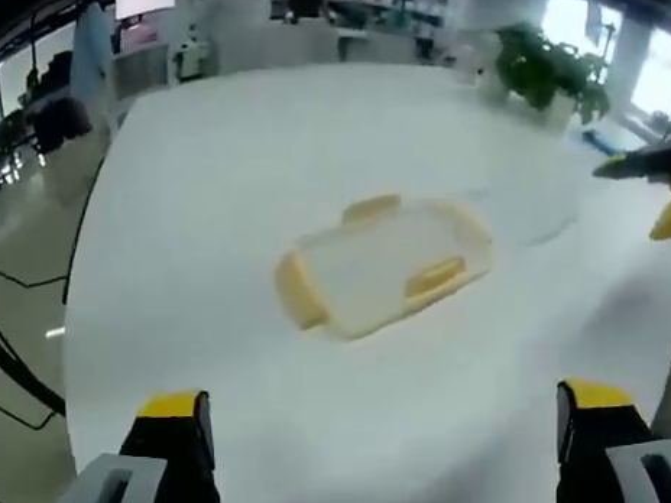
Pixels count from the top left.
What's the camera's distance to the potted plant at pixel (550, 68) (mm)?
545 millimetres
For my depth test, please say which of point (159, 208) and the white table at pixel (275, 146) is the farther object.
The white table at pixel (275, 146)
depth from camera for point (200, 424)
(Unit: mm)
83 millimetres
